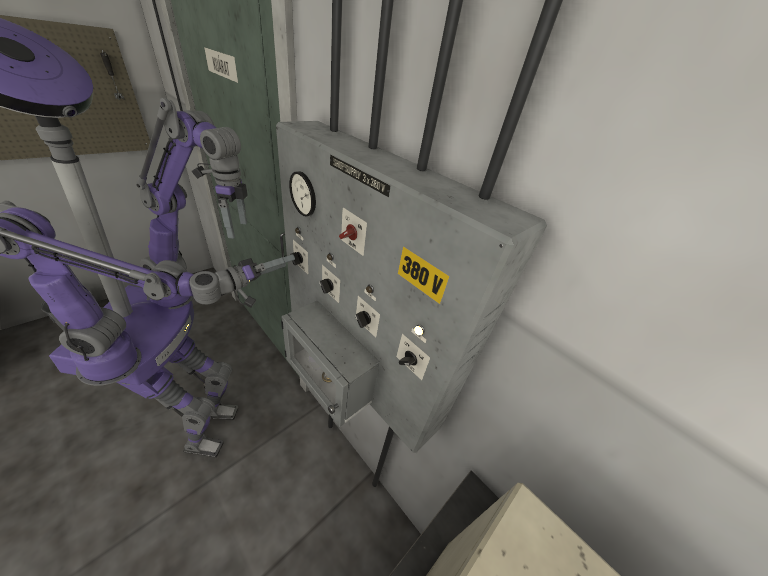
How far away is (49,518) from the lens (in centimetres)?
131.7

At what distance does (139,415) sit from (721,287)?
2.36 m

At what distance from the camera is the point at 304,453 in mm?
1657

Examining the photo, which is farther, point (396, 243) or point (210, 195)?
point (210, 195)

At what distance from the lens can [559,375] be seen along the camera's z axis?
61.7 centimetres

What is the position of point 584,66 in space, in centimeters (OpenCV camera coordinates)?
(28.1, -31.1, 42.0)

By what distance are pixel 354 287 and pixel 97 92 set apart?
6.930 ft

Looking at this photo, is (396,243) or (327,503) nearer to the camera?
(396,243)

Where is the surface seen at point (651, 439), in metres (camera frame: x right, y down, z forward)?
(0.474, 0.269, 0.531)

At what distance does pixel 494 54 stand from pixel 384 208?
1.022 feet

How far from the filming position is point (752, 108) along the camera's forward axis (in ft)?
1.09

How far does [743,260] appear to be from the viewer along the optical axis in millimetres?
376

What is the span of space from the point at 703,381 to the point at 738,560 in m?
0.34

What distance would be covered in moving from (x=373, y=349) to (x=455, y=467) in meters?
0.54

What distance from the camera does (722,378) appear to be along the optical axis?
43.1 centimetres

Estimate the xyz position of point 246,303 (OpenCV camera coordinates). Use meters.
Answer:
(-0.394, 0.044, 0.858)

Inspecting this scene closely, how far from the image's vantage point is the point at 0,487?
4.514ft

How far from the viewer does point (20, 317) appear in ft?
6.65

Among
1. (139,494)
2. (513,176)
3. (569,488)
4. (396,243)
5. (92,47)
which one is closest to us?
(513,176)

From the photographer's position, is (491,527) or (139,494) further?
(139,494)

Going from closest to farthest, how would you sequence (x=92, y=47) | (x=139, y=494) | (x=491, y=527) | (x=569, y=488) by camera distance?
(x=491, y=527) < (x=569, y=488) < (x=139, y=494) < (x=92, y=47)

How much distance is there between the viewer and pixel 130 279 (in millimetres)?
746

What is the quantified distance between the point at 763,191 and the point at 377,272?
1.928ft
